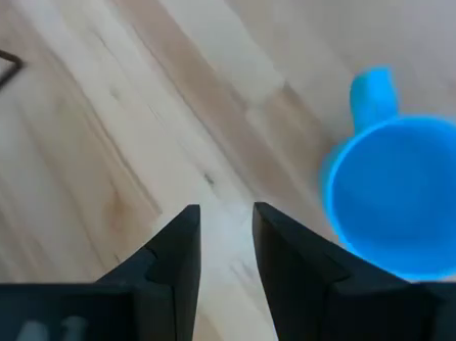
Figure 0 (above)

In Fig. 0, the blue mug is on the right.
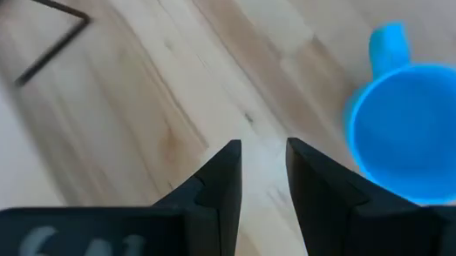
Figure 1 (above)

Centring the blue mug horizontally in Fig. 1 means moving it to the left.
